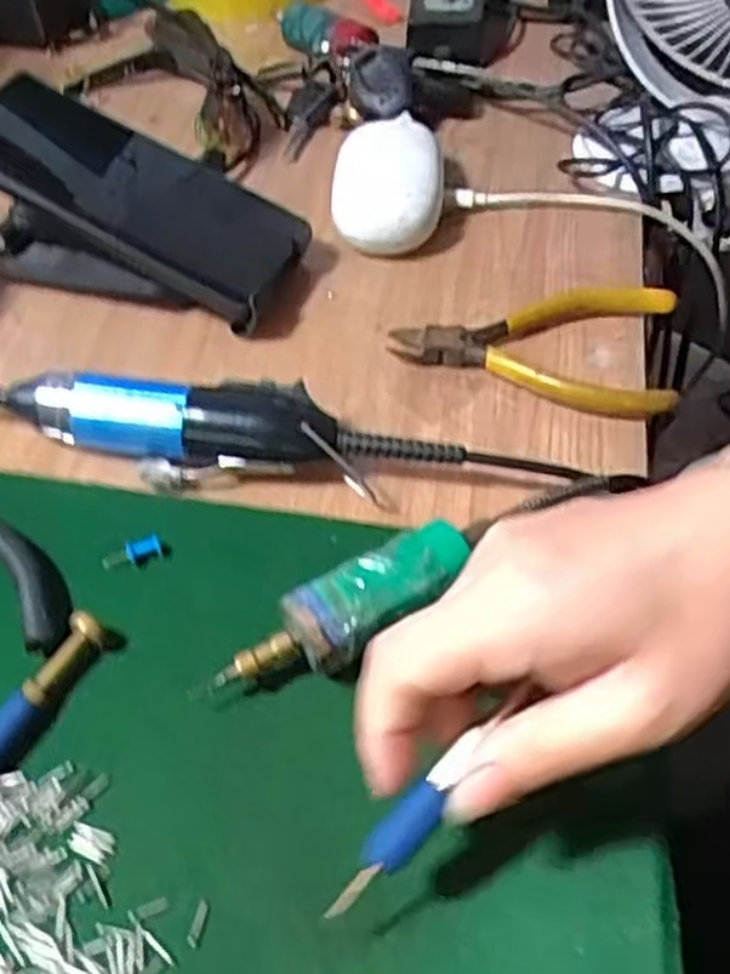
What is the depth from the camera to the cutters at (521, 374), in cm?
41.9
